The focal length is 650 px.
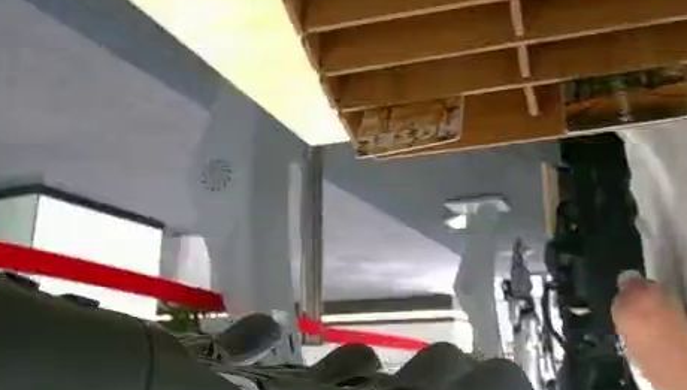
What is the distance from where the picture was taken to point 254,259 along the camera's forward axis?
151.7 centimetres

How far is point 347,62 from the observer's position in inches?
12.87

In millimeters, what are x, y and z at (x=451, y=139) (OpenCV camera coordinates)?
(52, -26, 310)

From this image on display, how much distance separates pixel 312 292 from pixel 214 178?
2.118ft

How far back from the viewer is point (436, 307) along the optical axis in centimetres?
742.9

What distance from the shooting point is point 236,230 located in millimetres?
1545

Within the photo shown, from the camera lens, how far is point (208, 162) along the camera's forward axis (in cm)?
162.5

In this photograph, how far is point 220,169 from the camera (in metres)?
1.604

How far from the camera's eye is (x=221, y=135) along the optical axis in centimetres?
162.7

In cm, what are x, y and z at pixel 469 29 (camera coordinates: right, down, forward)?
(6.0, -7.9, 30.8)

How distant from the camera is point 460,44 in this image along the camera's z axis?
1.008 ft

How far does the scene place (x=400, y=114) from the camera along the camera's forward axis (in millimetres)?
339

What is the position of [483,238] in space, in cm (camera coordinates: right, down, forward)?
(80.3, 25.0, 371.1)
